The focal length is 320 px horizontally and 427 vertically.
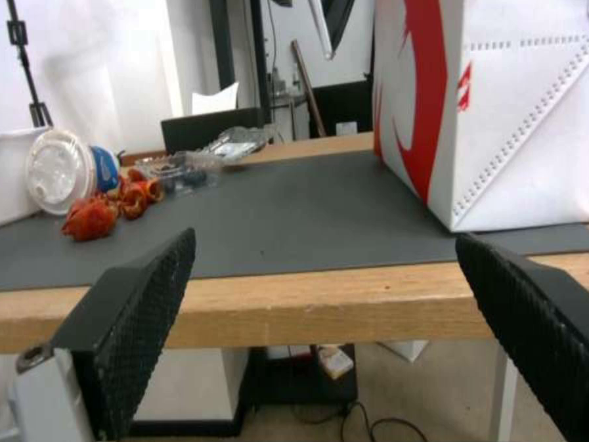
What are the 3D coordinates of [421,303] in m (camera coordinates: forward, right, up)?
(0.184, 0.074, -0.036)

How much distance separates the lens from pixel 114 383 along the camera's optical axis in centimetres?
7.6

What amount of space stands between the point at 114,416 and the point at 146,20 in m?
0.91

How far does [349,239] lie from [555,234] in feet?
0.47

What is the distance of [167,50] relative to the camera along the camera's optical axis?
2.663 feet

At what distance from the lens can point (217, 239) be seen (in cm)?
30.5

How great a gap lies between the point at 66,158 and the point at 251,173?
0.26m

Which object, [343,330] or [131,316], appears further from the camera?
[343,330]

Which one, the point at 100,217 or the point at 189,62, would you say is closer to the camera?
the point at 100,217

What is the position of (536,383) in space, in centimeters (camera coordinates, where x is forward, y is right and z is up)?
(8.6, 6.7, -3.4)

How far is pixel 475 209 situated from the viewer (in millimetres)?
229

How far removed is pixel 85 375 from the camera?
0.07 m

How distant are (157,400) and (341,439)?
2.389ft

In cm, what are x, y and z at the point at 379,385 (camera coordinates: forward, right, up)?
(125.7, 34.1, -49.3)

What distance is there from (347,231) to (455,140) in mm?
100

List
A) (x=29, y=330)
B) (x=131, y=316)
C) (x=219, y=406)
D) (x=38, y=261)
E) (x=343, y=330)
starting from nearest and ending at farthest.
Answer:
(x=131, y=316) → (x=343, y=330) → (x=29, y=330) → (x=38, y=261) → (x=219, y=406)

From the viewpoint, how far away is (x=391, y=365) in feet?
4.38

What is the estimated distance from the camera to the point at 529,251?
205 mm

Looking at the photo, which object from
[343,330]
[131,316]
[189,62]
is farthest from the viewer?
[189,62]

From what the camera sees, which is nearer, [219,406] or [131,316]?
[131,316]

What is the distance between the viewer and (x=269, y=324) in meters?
0.21

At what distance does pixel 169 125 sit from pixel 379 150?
1.732 feet

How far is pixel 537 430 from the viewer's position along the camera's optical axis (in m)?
0.99
